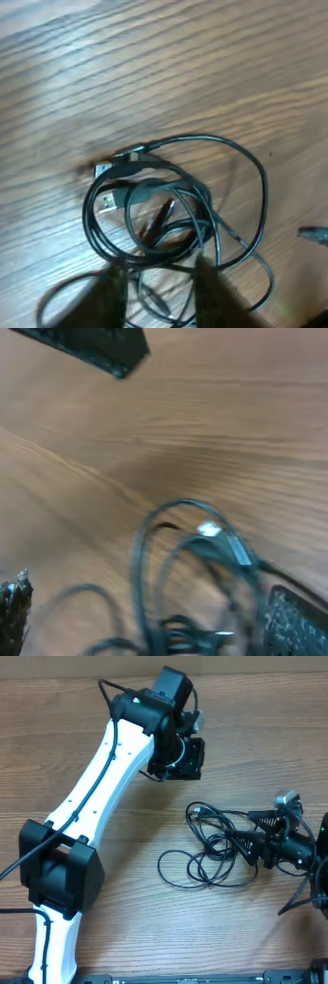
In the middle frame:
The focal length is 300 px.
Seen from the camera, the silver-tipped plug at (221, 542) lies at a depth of 25 cm.
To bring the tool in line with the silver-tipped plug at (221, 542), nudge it right.
